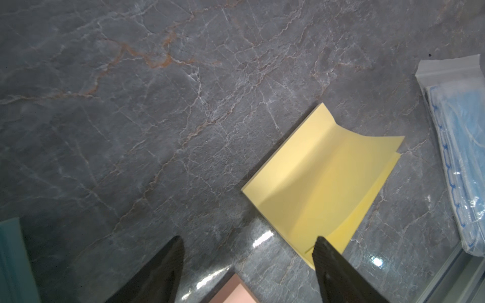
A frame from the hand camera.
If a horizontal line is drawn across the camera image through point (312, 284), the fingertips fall above it.
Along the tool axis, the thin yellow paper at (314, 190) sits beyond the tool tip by 4.1 centimeters.
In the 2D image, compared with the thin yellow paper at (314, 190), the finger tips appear lower.
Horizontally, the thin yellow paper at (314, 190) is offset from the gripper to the right.
